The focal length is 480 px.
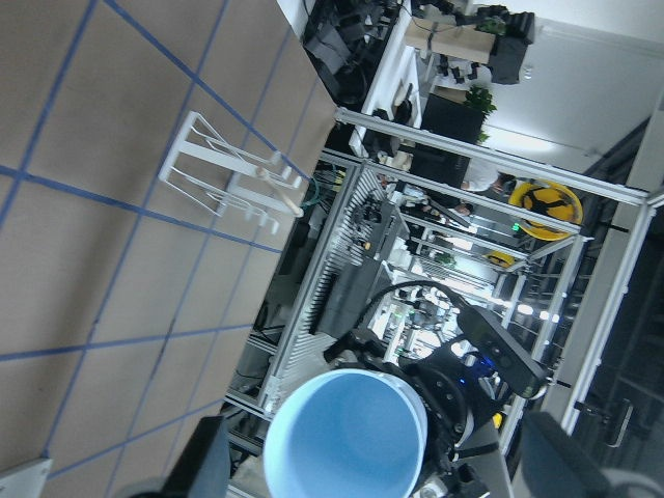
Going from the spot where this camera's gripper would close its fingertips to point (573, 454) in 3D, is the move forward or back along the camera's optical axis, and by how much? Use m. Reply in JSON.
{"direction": "back", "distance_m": 0.043}

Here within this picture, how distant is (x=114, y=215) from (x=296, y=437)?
1.870 feet

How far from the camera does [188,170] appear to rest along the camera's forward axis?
884 millimetres

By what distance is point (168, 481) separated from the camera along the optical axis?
4.42 inches

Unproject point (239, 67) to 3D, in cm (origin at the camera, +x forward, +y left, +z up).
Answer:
(92.3, 18.7, 34.7)

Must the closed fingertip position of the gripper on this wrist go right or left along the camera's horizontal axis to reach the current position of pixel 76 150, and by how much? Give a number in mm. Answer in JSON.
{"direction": "left", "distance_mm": 355}

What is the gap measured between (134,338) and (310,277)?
3.773 ft

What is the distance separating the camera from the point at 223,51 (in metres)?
0.858

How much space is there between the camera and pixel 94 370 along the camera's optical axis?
83.5cm

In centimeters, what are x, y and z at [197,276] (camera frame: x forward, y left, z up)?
(105.6, 30.6, -6.2)

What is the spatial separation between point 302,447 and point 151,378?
0.827m

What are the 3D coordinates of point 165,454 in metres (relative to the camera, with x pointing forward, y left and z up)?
(1.224, 0.437, -0.529)

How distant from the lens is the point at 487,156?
1.405 m

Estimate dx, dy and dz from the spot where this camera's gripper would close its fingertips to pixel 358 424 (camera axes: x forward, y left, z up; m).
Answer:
(0.159, -0.003, -0.059)

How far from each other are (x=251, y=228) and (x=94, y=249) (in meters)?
0.526

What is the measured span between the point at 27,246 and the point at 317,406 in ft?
1.639

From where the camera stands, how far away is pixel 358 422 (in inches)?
12.57

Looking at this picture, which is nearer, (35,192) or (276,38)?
(35,192)

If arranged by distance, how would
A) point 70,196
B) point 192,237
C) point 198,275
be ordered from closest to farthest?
point 70,196
point 192,237
point 198,275

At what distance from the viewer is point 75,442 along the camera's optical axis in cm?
85.2

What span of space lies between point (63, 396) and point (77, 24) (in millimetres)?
567

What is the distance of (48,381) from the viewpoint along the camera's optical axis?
28.81 inches

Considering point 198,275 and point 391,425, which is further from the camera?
point 198,275

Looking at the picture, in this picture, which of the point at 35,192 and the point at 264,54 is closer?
the point at 35,192

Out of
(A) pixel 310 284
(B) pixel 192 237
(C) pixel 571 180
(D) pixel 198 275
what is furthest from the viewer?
(A) pixel 310 284

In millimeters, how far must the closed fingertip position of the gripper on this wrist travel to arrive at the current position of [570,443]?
61

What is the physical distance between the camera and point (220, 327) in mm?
1267
